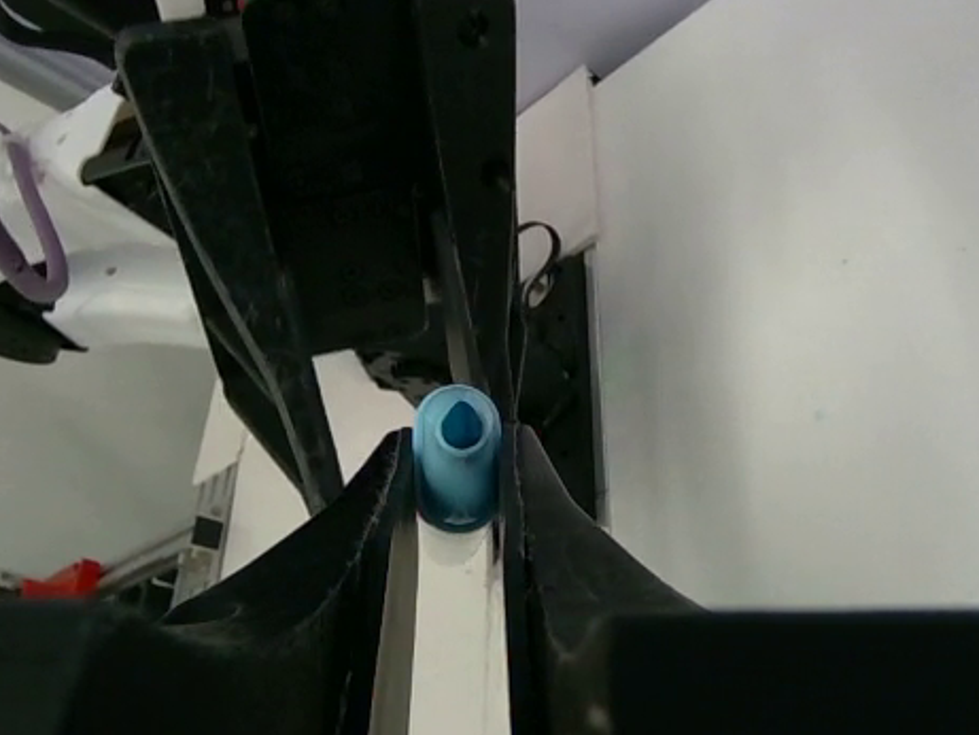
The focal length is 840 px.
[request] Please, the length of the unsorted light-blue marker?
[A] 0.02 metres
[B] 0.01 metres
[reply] A
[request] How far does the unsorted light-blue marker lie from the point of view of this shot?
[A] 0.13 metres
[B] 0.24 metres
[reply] A
